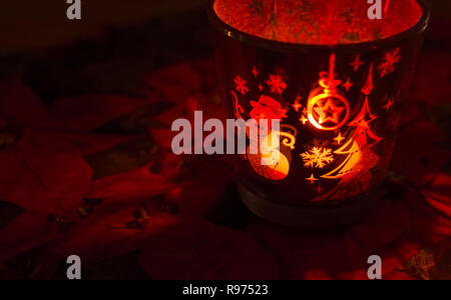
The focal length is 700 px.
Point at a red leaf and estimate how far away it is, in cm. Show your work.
Location: (206, 255)
Edges: (141, 251), (274, 259)
Apparent span = √((274 − 141)² + (259 − 251)²) = 133 px
Actual span ≈ 4.5 cm
Distance from the camera = focal length × actual span / apparent span = 700 × 4.5 / 133 = 23.7 cm
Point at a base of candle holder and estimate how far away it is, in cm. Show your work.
Location: (306, 212)
Edges: (243, 202), (367, 214)
Apparent span = √((367 − 243)² + (214 − 202)²) = 125 px
Actual span ≈ 4.3 cm
Distance from the camera = focal length × actual span / apparent span = 700 × 4.3 / 125 = 24.1 cm
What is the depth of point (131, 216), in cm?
25.3
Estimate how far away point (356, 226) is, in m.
0.244
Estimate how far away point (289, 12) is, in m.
0.257
